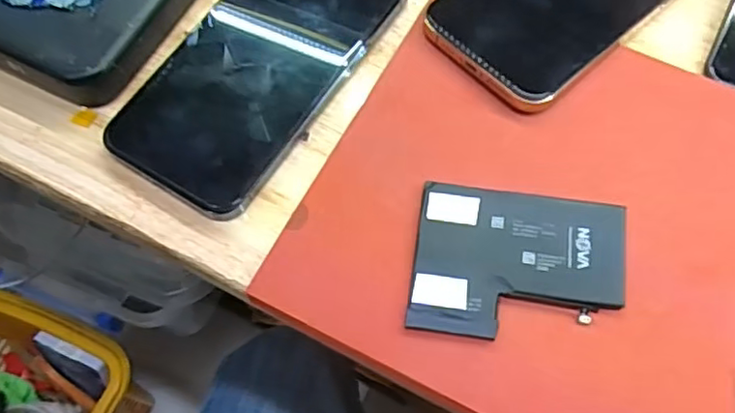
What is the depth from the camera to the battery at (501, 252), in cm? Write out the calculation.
Opposite edges: (412, 263), (625, 263)
Actual size across the view ≈ 9.0 cm
Size in pixels = 625 - 412 = 213 px
Focal length ≈ 630 px
Distance from the camera = focal length * actual size / size in pixels = 630 * 9.0 / 213 = 26.6 cm
